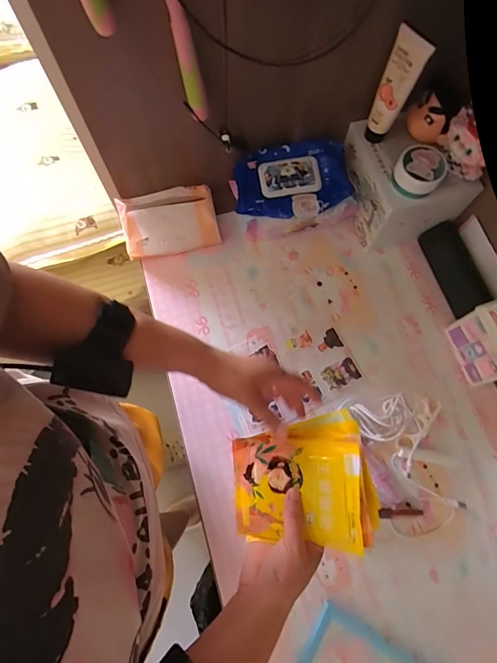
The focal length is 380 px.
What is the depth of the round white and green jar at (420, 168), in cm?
55.8
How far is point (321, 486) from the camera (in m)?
0.453
